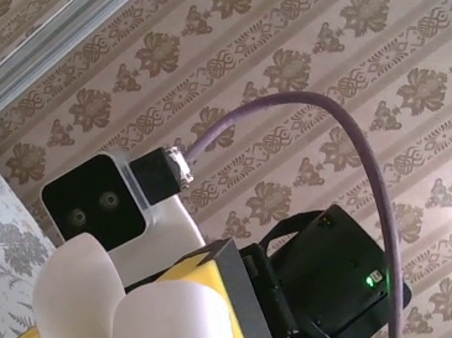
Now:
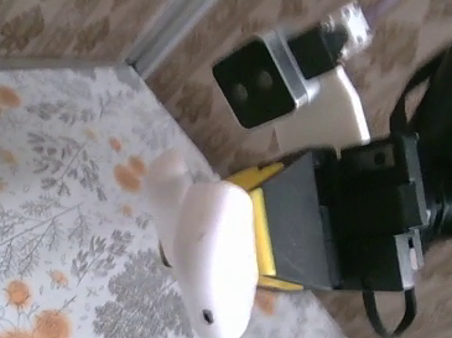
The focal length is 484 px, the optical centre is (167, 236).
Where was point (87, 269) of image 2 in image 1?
out of view
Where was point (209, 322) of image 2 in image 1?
moved
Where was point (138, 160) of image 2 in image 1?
out of view
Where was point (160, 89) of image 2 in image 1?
out of view
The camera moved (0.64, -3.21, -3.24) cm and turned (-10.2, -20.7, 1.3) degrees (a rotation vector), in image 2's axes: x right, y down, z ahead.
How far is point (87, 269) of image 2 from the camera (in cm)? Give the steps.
Same point in image 1: out of view, so can't triangulate
Estimated depth ≈ 44.7 cm
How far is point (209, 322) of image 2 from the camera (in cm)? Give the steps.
Same point in image 1: it moved, so can't triangulate
Estimated depth ≈ 15.7 cm
